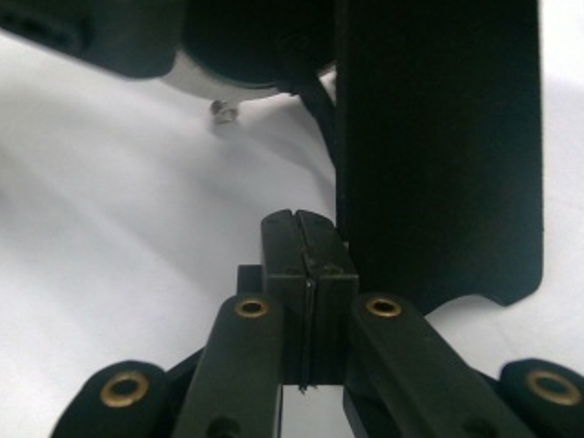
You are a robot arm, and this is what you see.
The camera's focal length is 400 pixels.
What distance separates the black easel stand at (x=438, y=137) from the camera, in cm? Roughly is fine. It's about 11 centimetres away.
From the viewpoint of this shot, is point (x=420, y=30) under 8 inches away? yes
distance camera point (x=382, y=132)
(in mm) Roughly 107 millimetres from the viewpoint.
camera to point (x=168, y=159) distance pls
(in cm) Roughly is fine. Somewhere near 16 centimetres.
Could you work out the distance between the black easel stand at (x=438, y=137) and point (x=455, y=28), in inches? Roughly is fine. They're about 1 inch apart.
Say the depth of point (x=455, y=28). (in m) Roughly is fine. 0.11 metres from the camera.
